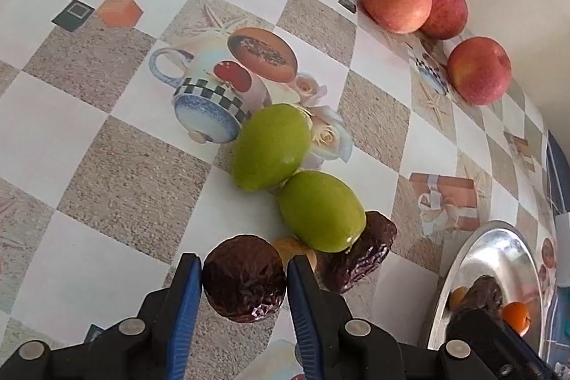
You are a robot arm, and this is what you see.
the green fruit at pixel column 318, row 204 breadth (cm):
4.8
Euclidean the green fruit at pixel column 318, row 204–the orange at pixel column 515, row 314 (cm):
26.1
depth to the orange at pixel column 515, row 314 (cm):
22.6
